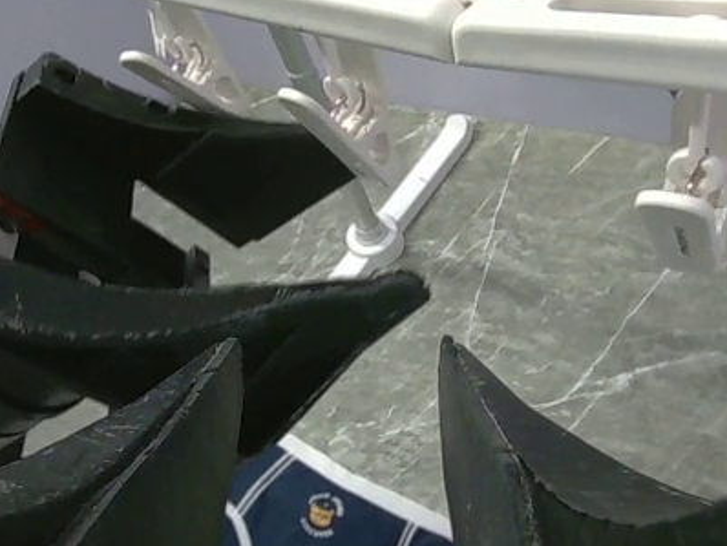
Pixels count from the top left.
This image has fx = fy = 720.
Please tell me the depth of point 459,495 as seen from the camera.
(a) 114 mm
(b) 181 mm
a
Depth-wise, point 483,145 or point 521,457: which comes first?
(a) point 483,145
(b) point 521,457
b
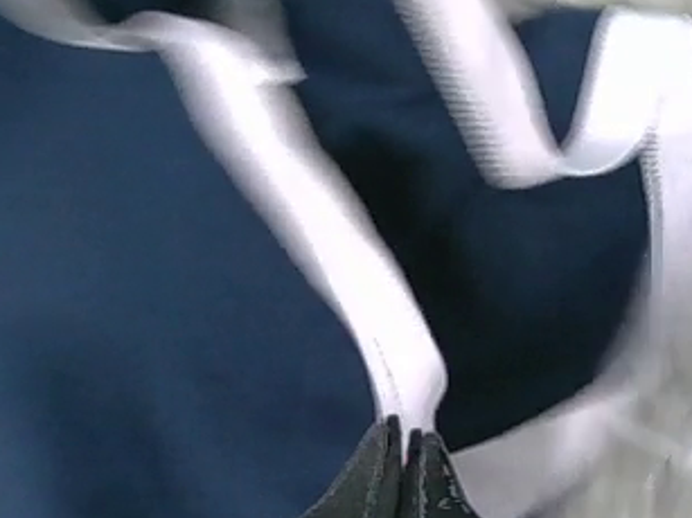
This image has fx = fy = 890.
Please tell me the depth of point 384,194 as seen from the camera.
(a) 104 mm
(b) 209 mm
b
